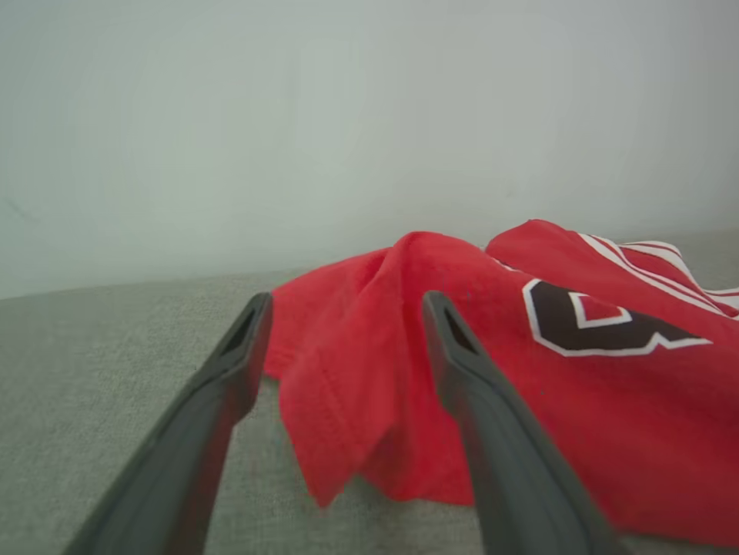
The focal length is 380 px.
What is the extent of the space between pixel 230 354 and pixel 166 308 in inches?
8.36

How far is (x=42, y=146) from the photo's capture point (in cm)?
34.0

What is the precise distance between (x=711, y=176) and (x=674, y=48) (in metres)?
0.190

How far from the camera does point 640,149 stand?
0.474m

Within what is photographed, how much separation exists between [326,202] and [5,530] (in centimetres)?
36.7

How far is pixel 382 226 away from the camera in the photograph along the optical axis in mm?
457

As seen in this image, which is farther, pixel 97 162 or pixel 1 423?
pixel 97 162

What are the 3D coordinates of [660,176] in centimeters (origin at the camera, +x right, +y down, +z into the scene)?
(37.2, -12.9, 49.7)

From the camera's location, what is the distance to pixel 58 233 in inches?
14.97

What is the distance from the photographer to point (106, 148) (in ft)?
1.162

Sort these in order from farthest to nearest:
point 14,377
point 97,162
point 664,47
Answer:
point 664,47 > point 97,162 > point 14,377

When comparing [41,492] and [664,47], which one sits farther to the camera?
[664,47]

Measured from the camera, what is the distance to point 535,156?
45.2 cm

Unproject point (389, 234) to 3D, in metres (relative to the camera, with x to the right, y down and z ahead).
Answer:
(0.024, -0.052, 0.463)

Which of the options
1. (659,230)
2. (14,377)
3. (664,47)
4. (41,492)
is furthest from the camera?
(659,230)

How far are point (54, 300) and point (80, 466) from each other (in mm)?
185

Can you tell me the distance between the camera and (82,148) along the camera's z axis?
1.144 ft

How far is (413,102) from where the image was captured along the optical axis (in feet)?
1.304

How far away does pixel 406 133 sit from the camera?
41.1 centimetres

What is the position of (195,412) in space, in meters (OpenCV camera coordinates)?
(-0.033, 0.026, 0.068)

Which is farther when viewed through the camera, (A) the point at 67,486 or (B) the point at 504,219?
(B) the point at 504,219

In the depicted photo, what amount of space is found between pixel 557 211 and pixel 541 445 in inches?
19.38

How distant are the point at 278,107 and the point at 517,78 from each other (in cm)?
25.1
